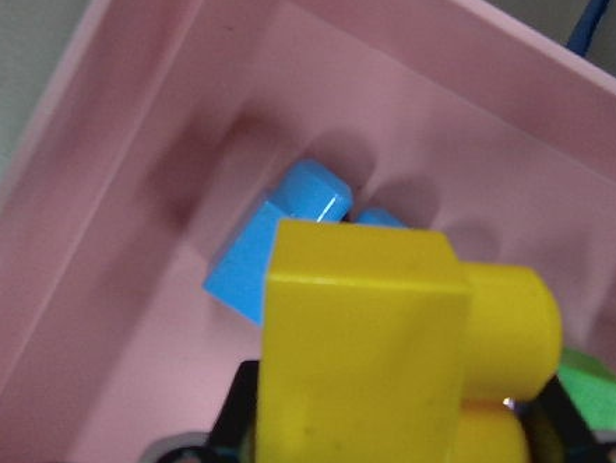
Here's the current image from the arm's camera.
(1) Along the approach vector, what's the offset from the TCP to the blue block at <310, 193>? (in metres) No need to be exact.
Solution: 0.07 metres
(2) Left or right of the claw is the blue block at <310, 193>?
Solution: Left
(3) Gripper-frame vertical error to the blue block at <310, 193>? (in metres) No need to be exact.
Solution: Up: 0.04 metres
